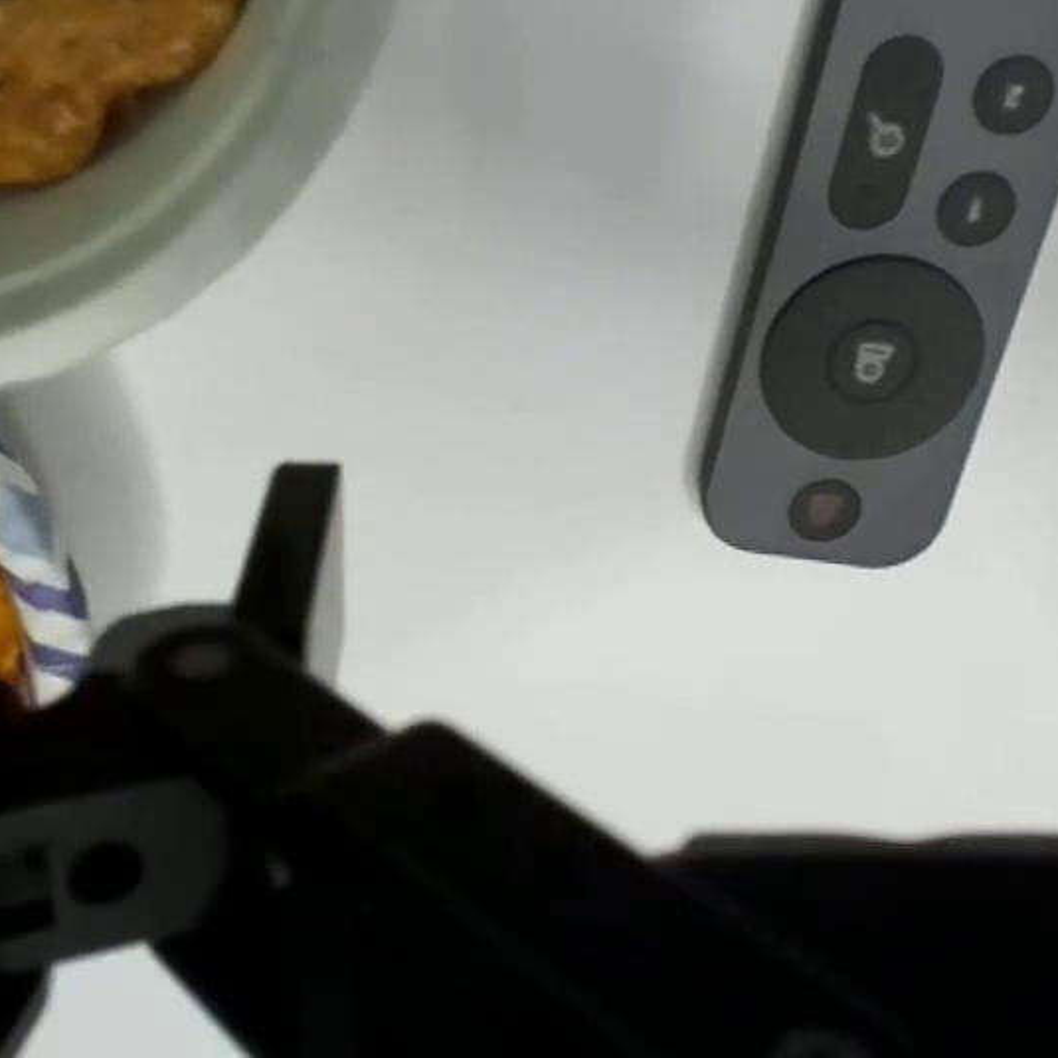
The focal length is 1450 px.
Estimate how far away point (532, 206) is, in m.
0.247
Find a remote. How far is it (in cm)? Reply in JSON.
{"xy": [934, 169], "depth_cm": 24.3}
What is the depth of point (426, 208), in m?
0.246
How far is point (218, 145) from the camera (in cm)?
19.0
